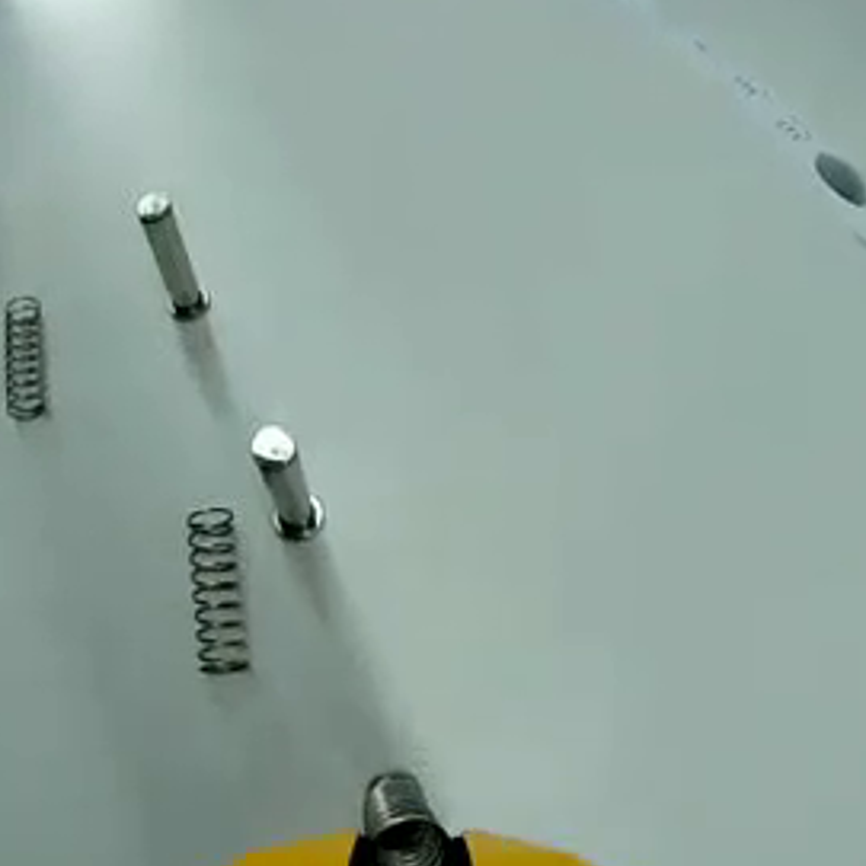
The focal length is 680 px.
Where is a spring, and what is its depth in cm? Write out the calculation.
Location: (212, 528)
Edge pixels: (211, 508), (224, 674)
Size in the image = √((224 − 211)² + (674 − 508)²) = 167 px
Actual size ≈ 5.5 cm
Distance from the camera = focal length × actual size ÷ size in the image = 680 × 5.5 ÷ 167 = 22.4 cm
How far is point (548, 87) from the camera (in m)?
0.303
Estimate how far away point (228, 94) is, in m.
0.292
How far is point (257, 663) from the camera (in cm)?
20.7
